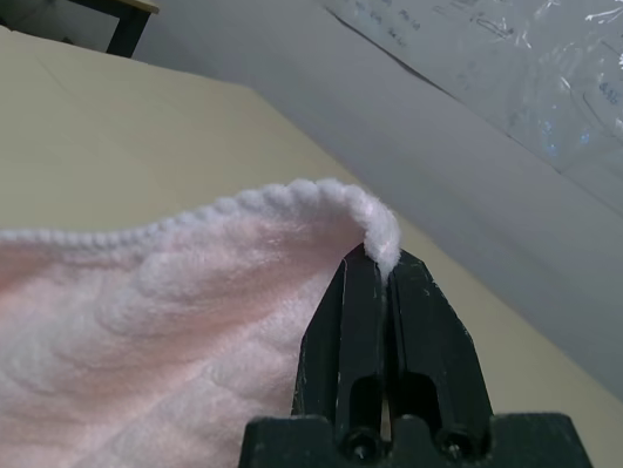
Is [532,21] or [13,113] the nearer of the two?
[13,113]

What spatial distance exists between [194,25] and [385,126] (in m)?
0.833

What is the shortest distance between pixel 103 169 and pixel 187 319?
18.31 inches

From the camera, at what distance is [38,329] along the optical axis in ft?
0.518

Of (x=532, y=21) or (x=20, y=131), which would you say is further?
(x=532, y=21)

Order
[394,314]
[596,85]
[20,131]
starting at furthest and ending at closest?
[596,85] → [20,131] → [394,314]

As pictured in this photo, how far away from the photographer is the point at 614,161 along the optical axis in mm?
1109

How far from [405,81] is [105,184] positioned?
1029 mm

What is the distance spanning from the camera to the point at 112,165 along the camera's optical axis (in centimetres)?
55.9

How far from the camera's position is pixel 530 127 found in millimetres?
1187

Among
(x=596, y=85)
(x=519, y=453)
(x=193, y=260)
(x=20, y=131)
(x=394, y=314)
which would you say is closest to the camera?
(x=519, y=453)

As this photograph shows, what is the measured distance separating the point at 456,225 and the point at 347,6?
0.746 m

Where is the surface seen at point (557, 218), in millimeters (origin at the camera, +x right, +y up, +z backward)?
(649, 40, -1183)

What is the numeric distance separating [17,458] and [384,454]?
147 millimetres

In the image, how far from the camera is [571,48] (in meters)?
1.121

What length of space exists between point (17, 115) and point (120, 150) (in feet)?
0.380

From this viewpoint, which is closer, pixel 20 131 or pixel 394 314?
pixel 394 314

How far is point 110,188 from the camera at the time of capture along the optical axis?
52.3cm

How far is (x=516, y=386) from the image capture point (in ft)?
2.322

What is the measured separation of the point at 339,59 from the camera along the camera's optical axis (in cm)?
141.3

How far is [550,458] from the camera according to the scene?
0.197 ft

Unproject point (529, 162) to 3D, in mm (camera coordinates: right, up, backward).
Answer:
(582, 191, -1198)

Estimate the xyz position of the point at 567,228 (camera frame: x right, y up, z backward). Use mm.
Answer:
(670, 15, -1175)
